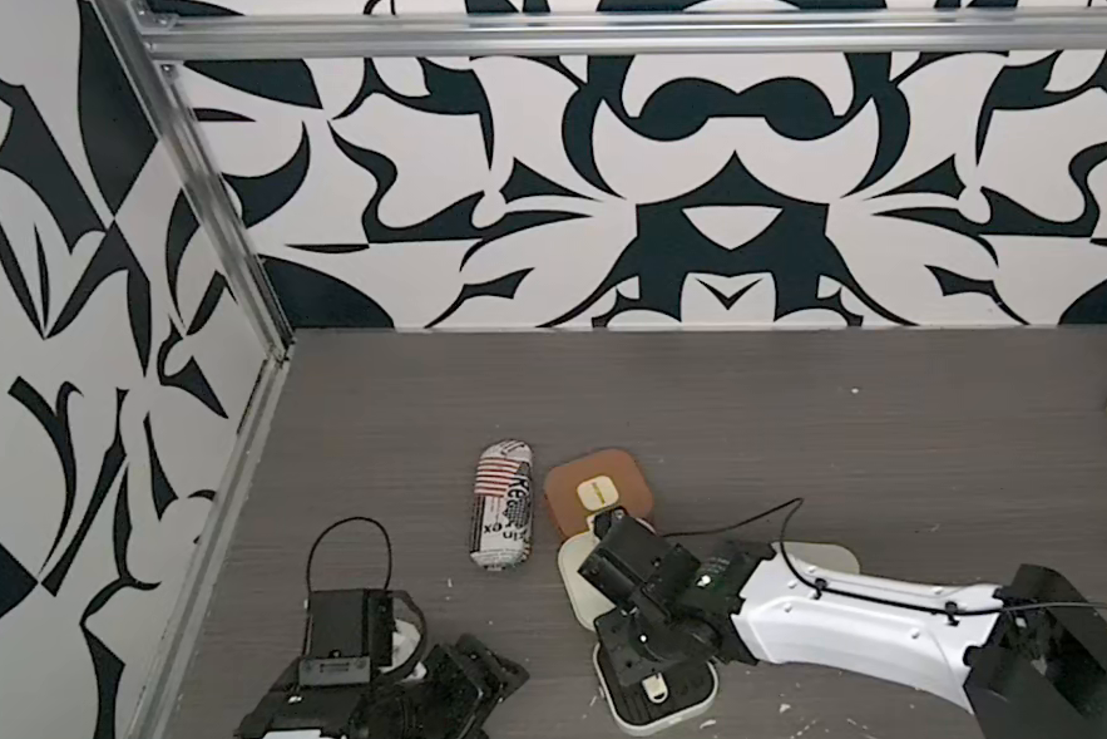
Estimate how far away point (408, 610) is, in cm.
74.0
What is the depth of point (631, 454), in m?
1.08
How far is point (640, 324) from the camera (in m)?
1.26
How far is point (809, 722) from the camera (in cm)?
91.1
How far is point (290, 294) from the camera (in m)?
1.23
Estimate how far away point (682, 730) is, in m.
0.90
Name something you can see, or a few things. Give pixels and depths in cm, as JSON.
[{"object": "crushed flag print can", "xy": [504, 492], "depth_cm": 103.0}]
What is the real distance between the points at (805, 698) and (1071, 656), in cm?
39.4
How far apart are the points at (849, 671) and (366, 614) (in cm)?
35.6
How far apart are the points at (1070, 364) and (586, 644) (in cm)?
75.2
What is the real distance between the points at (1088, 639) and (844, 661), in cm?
14.8
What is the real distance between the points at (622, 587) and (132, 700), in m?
0.59
